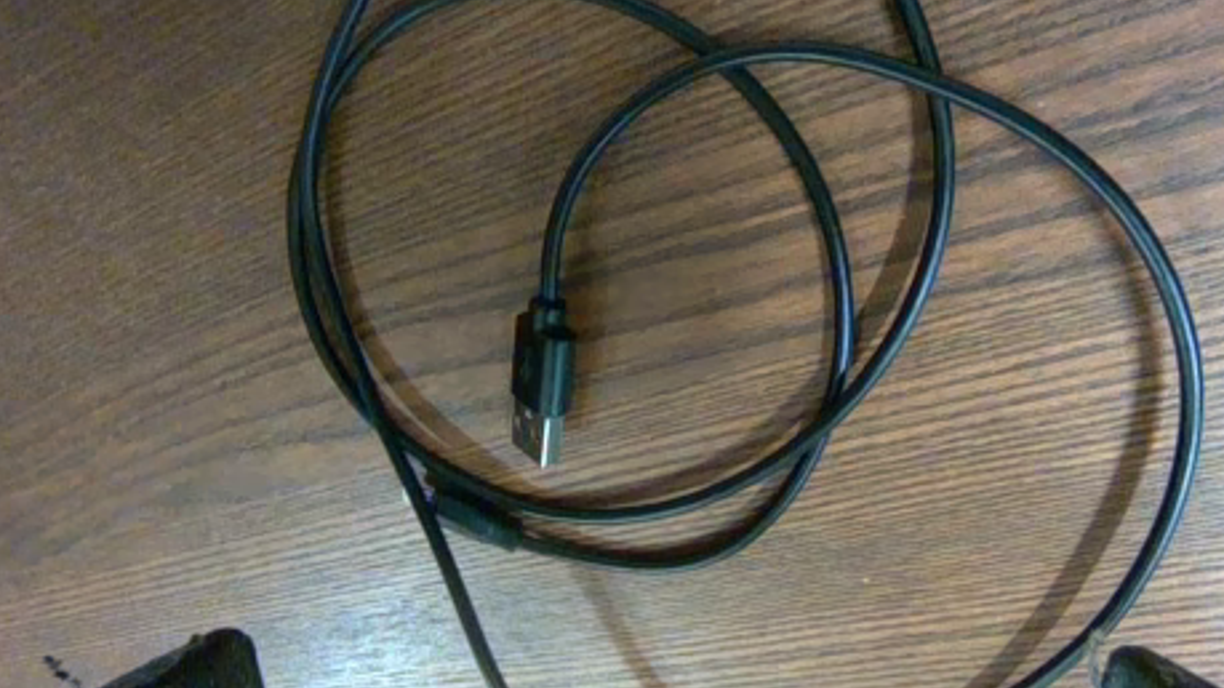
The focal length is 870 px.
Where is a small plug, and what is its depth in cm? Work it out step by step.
Position in the image: (542, 377)
Edges: (538, 462), (546, 302)
Size in pixels = √((546 - 538)² + (462 - 302)²) = 160 px
Physical size ≈ 3.4 cm
Distance = focal length · physical size / size in pixels = 870 · 3.4 / 160 = 18.5 cm
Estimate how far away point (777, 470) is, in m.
0.17
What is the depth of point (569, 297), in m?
0.17
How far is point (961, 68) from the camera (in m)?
0.14
